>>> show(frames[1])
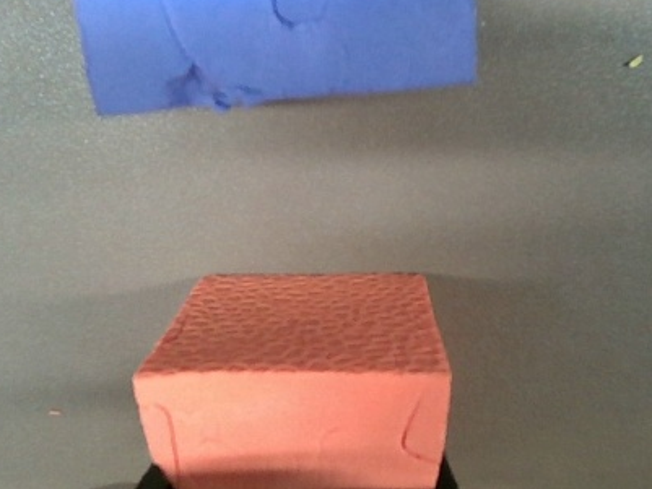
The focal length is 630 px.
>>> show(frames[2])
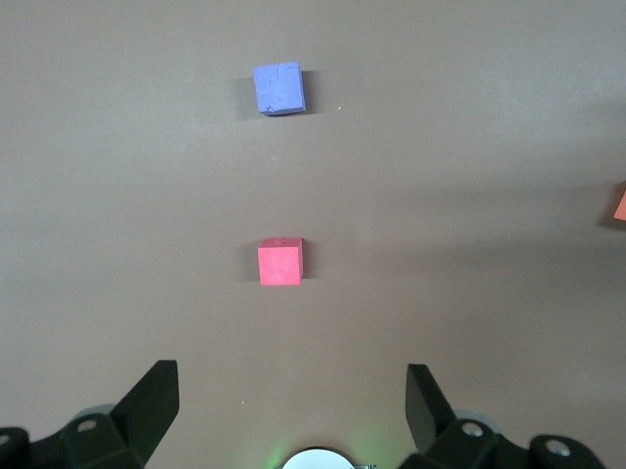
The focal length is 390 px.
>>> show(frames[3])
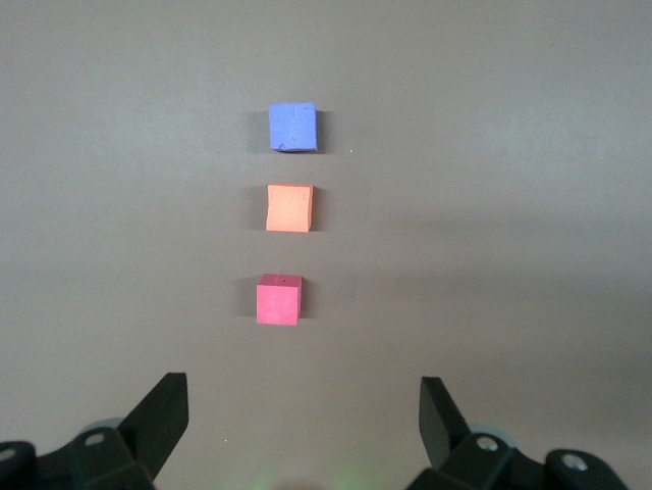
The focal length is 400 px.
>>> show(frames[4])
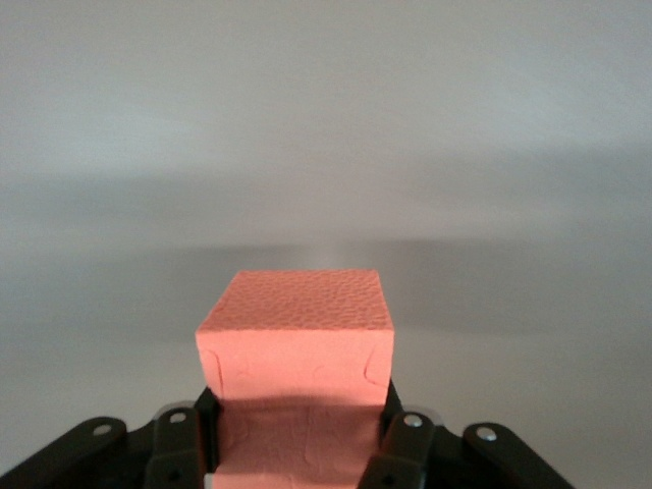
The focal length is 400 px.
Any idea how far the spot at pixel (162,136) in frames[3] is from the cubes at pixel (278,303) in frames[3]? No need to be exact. Somewhere around 30 centimeters.
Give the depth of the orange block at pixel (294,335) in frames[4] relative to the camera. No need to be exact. 12 centimeters from the camera.
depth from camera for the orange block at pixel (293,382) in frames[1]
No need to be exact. Roughly 12 centimeters.
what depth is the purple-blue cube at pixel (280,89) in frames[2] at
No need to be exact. That's 52 centimeters.
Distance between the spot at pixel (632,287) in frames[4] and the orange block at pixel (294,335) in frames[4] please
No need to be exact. 27 centimeters or so.
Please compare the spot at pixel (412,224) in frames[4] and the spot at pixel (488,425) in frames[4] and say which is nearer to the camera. That's the spot at pixel (488,425) in frames[4].
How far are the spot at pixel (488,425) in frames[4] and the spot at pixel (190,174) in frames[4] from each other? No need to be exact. Around 23 centimeters, point to point.
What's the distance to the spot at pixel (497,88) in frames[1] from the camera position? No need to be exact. The camera is 16 centimeters from the spot at pixel (497,88) in frames[1].
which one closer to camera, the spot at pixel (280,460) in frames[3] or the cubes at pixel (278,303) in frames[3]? It looks like the cubes at pixel (278,303) in frames[3] is nearer.
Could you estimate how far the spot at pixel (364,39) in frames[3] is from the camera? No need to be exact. Its depth is about 56 centimeters.
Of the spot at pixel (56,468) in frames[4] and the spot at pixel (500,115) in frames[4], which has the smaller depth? The spot at pixel (56,468) in frames[4] is closer.
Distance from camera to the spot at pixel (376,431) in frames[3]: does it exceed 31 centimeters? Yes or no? Yes
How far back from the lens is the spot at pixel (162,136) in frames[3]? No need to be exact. 59 centimeters.
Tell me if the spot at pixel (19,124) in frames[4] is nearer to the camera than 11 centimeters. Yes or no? No
